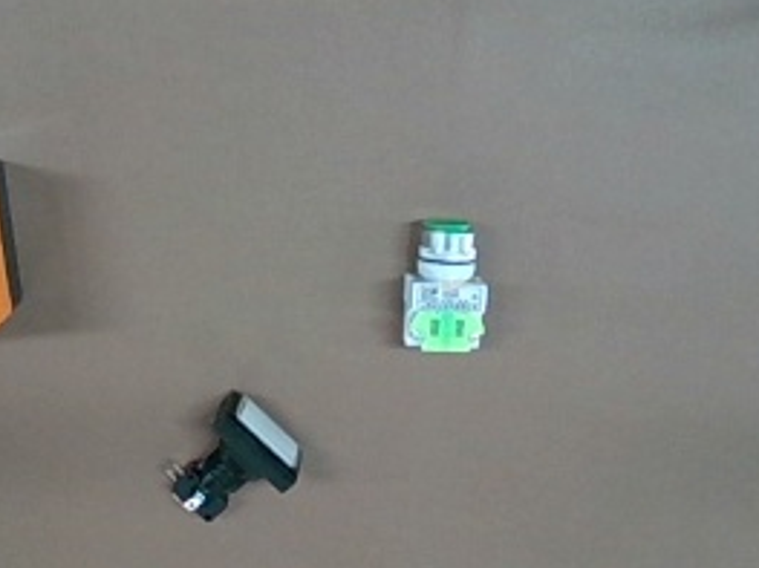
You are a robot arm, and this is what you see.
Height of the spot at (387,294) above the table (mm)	0
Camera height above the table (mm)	565
